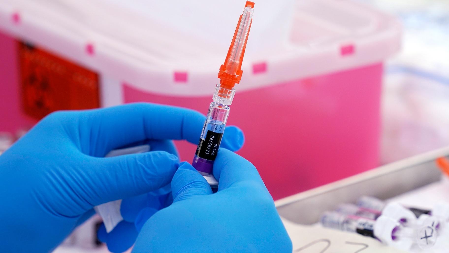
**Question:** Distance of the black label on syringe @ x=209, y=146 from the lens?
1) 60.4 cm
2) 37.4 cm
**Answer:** 2

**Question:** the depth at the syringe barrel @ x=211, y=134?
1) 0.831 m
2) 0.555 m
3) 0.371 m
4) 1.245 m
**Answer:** 3

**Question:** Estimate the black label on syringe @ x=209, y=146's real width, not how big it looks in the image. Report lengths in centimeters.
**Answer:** 1.3 cm.

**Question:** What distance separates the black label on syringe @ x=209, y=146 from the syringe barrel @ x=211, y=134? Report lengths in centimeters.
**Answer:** 0.7 cm.

